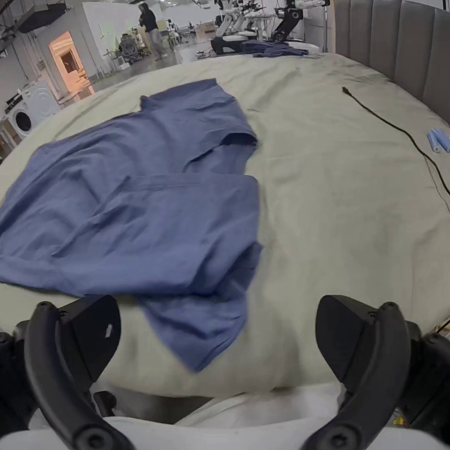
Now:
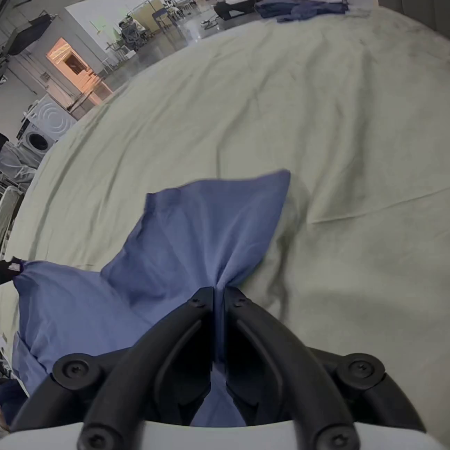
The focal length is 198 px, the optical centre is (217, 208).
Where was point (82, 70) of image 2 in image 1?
[74, 70]
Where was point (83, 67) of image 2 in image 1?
[75, 68]
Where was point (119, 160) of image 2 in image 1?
[130, 108]
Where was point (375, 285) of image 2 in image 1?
[268, 129]
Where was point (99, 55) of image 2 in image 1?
[96, 59]
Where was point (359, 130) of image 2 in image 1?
[270, 94]
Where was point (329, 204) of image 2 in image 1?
[247, 110]
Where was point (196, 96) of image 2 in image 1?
[188, 84]
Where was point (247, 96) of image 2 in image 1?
[218, 84]
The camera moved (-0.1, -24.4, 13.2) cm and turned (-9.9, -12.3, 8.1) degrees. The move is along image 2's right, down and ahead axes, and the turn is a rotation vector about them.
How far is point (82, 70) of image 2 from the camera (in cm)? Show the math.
Match in image 1: (74, 70)
Lens distortion: too large to triangulate
Depth by eye ≈ 469.0 cm
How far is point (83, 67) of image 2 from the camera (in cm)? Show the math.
Match in image 1: (75, 68)
Lens distortion: too large to triangulate
Depth by eye ≈ 461.4 cm
